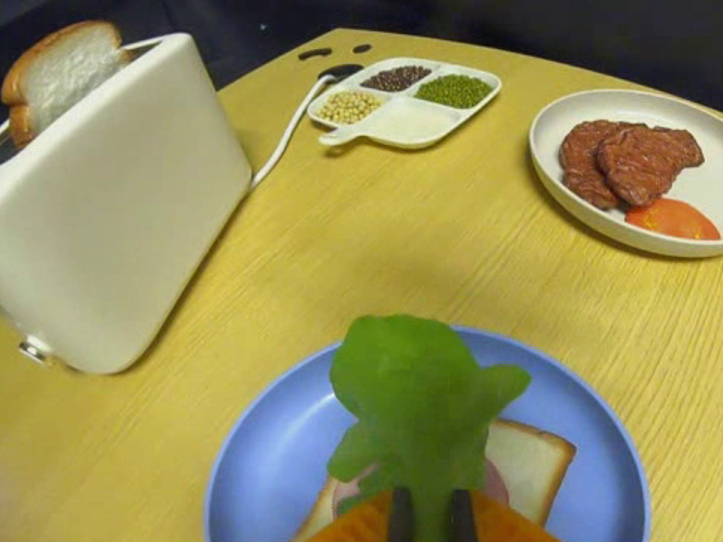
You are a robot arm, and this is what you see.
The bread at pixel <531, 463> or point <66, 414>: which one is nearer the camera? bread at pixel <531, 463>
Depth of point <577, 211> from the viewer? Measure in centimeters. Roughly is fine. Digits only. 30
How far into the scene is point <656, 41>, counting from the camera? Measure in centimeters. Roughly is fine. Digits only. 41
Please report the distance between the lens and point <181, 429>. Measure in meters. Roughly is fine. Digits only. 0.27
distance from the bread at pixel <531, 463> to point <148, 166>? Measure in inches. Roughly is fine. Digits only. 11
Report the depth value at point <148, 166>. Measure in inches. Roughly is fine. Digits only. 11
